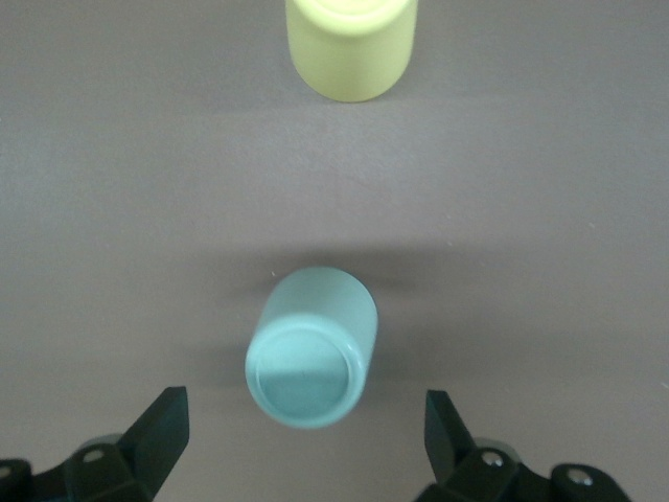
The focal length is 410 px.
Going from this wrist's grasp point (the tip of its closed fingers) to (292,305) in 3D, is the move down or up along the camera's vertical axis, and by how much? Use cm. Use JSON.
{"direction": "up", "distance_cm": 3.4}

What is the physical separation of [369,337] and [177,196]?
152 millimetres

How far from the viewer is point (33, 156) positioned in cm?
26.2

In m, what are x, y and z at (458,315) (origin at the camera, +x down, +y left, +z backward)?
(0.041, -0.078, -0.262)

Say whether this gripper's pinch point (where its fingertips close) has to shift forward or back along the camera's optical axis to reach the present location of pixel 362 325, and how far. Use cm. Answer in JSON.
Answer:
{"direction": "forward", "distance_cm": 4.4}

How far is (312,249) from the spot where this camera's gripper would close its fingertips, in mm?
115

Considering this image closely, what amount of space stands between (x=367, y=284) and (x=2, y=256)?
247mm

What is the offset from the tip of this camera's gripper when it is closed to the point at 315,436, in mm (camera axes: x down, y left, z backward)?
(67, 4, -113)

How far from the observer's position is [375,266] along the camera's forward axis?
26.0cm

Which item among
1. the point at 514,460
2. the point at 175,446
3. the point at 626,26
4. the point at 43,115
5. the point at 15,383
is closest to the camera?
the point at 514,460

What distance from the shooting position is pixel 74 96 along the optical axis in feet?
0.839

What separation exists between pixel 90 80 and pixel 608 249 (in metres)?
0.344

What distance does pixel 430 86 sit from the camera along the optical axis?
0.245 meters

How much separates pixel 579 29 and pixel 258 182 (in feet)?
0.700

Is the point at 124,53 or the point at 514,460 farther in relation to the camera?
the point at 124,53

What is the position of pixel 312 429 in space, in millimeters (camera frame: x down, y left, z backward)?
(121, 17, -277)

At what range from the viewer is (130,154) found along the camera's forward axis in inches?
10.18

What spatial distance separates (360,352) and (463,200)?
0.125 metres

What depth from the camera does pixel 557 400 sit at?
26.6 centimetres

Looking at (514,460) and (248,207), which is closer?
(514,460)

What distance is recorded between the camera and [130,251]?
26.6 centimetres

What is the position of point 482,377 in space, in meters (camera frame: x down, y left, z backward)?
(0.082, -0.096, -0.266)

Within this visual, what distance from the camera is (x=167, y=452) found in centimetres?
13.2

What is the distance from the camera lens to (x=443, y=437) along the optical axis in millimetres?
121

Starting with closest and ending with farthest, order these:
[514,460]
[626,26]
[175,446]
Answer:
[514,460], [175,446], [626,26]

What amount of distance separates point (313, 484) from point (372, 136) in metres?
0.240
